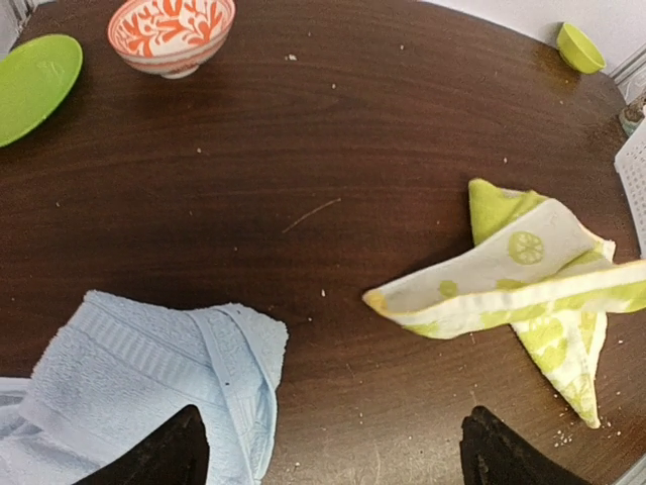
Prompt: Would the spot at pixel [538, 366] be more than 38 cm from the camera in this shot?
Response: no

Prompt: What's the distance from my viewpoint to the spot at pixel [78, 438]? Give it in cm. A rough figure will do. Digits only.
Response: 13

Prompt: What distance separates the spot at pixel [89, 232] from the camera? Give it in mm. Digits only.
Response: 217

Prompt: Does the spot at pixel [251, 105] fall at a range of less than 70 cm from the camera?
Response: yes

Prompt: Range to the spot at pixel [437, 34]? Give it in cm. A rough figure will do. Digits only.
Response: 38

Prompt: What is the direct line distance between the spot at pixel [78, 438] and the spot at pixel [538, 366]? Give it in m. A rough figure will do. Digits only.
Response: 0.36

